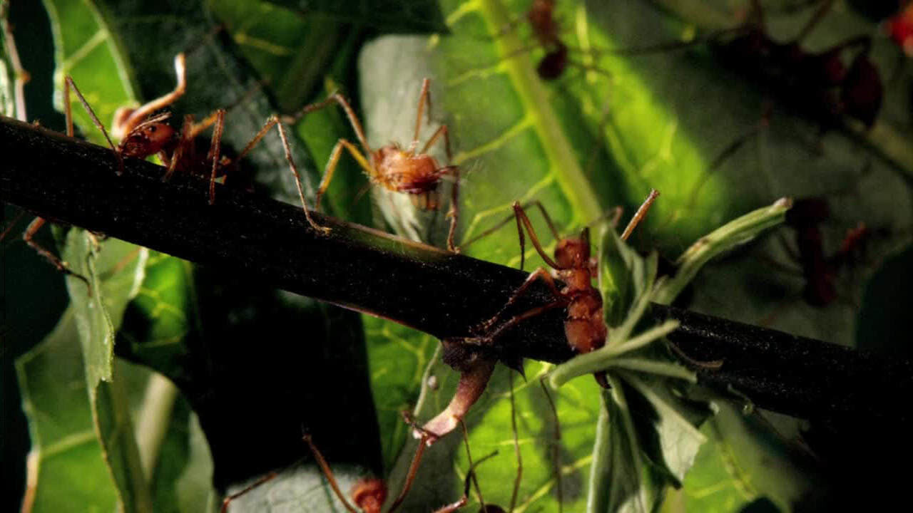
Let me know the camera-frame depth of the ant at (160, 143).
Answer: Its depth is about 0.064 m.
